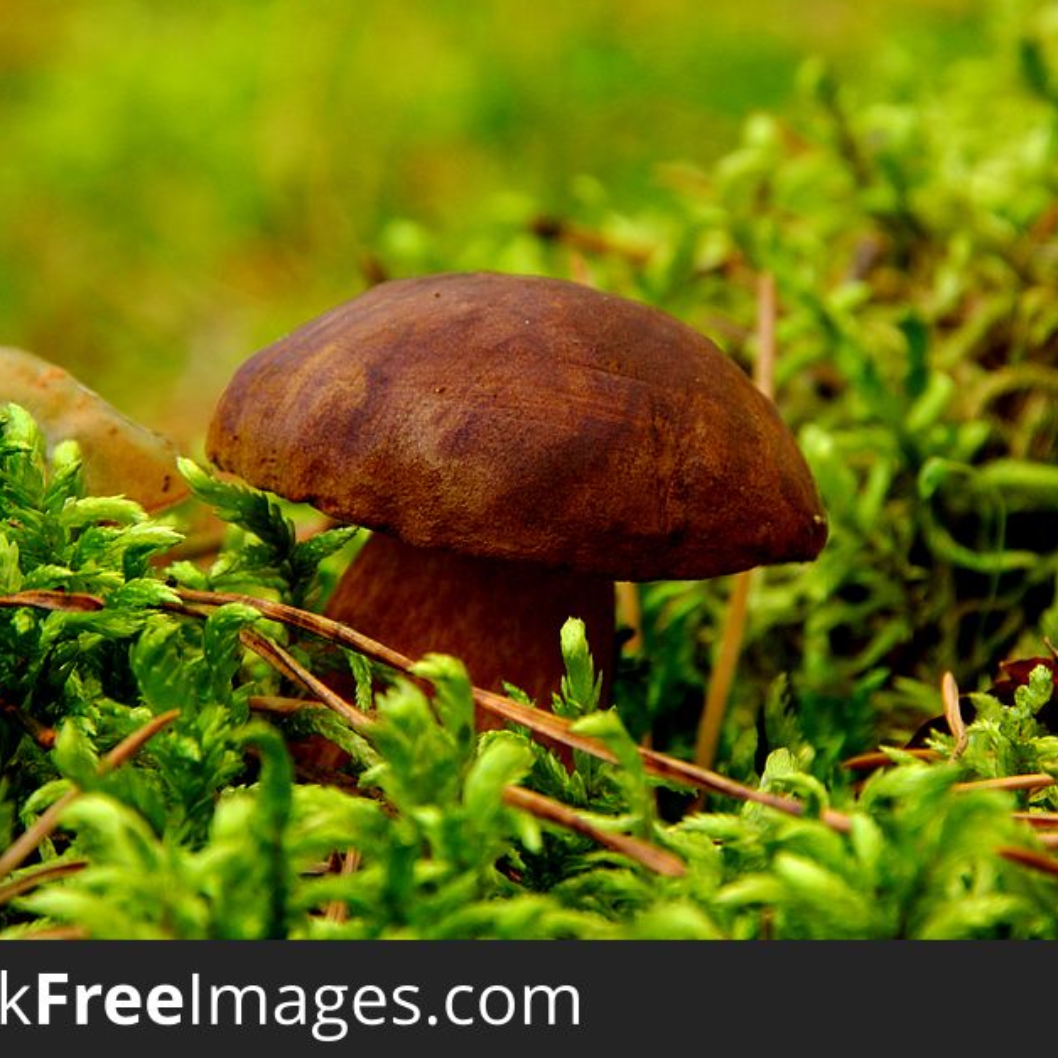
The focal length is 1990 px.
What is the direct line distance between the mushroom stem located at (x=476, y=611) and the twig located at (x=496, y=699)? Measure in millimetres. Close to 16 mm.
What would the brown mushroom cap located at (x=522, y=431) measure tip to tip? Measure in millimetres. Around 53 mm, longest side.
How much does the twig located at (x=496, y=699) measure along its longest side? Measure in millimetres. close to 60 mm
